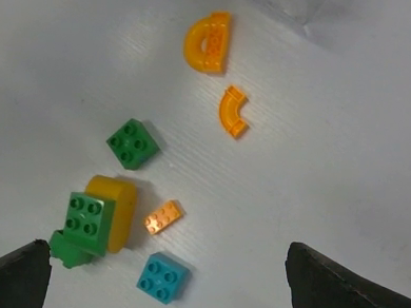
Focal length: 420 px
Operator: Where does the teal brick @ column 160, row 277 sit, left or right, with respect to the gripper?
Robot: That's left.
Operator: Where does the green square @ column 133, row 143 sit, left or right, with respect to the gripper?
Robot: That's left.
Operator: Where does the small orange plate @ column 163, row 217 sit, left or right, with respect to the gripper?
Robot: That's left.
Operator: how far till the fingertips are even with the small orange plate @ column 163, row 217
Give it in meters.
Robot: Looks like 0.134 m.
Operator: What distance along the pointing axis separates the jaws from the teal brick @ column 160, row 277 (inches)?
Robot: 3.6 in from the fingertips.
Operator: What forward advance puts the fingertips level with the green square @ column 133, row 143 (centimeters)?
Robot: It's 17.8 cm.
